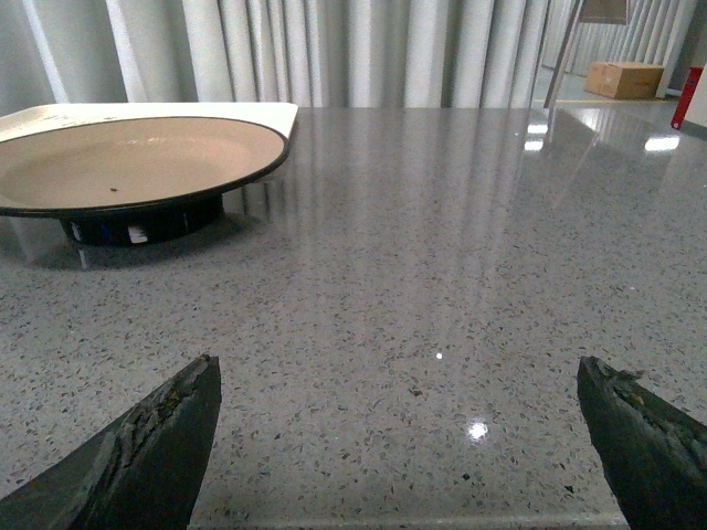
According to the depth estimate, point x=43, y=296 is 9 inches from the camera.
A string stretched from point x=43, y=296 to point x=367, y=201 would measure 9 inches.
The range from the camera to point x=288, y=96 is 27 inches.
